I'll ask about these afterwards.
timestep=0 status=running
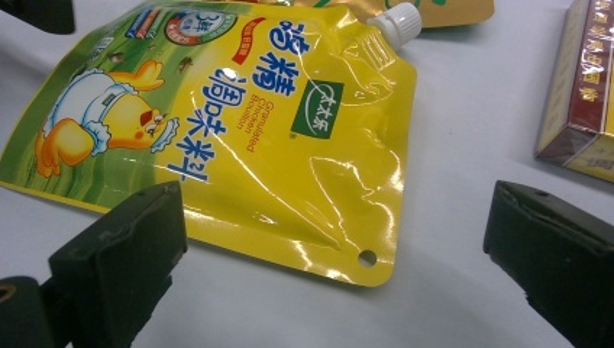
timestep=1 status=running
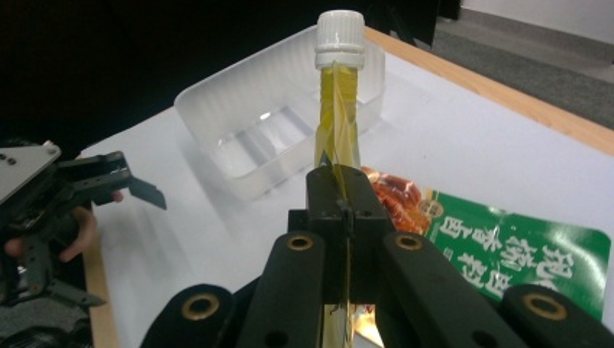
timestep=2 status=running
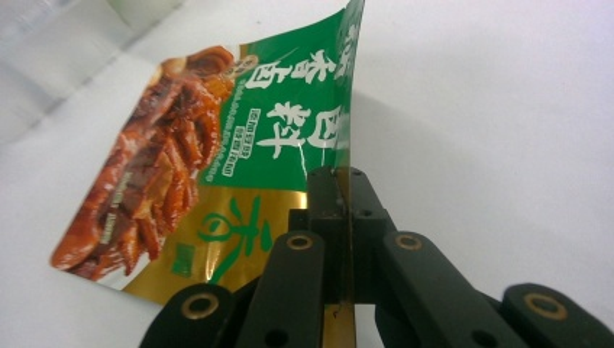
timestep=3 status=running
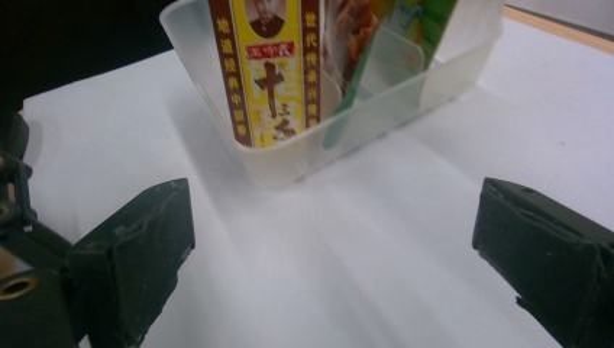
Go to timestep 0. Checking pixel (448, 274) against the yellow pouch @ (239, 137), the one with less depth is pixel (448, 274).
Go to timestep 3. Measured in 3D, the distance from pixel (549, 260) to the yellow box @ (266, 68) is 161 millimeters.
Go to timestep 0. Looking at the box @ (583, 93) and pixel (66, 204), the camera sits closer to the box @ (583, 93).
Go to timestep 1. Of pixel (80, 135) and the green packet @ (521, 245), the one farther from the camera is pixel (80, 135).
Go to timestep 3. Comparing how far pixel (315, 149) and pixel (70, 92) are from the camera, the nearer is pixel (315, 149).
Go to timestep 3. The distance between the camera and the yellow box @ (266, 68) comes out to 185 millimeters.
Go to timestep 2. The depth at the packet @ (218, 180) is 178 millimeters.
